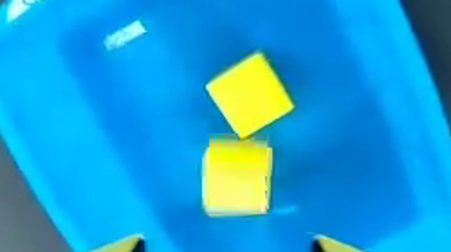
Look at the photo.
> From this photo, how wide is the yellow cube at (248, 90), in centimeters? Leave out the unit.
3.2
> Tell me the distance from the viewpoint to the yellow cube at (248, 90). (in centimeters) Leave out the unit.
19.3
